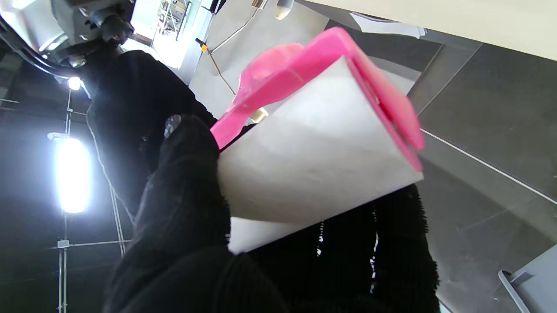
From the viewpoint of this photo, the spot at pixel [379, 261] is 0.101 m away.
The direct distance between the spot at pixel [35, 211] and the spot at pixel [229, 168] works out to 3.289 m.
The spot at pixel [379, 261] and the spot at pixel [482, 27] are 0.397 m apart.
